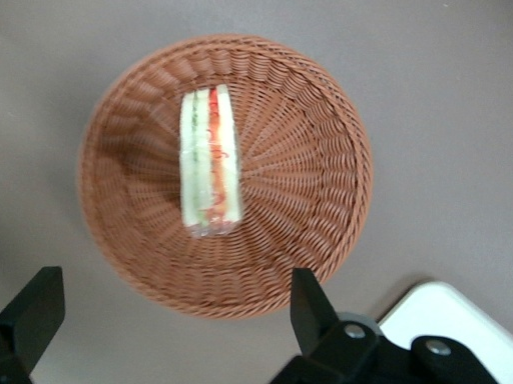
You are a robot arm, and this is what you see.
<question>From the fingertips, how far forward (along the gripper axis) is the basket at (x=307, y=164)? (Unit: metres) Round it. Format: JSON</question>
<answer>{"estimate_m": 0.26}</answer>
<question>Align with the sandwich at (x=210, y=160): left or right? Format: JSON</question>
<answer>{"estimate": "right"}</answer>
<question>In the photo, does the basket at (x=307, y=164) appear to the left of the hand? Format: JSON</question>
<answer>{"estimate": false}</answer>
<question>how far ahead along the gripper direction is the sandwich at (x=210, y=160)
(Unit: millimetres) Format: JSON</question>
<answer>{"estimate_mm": 185}</answer>
